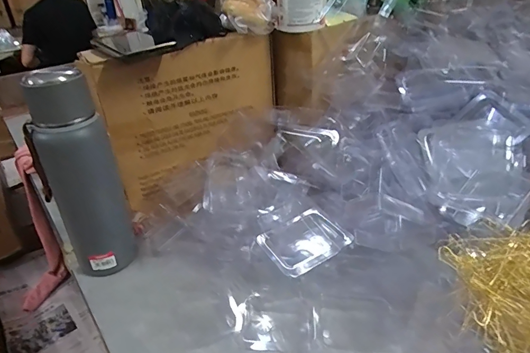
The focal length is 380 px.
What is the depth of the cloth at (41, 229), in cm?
88.8
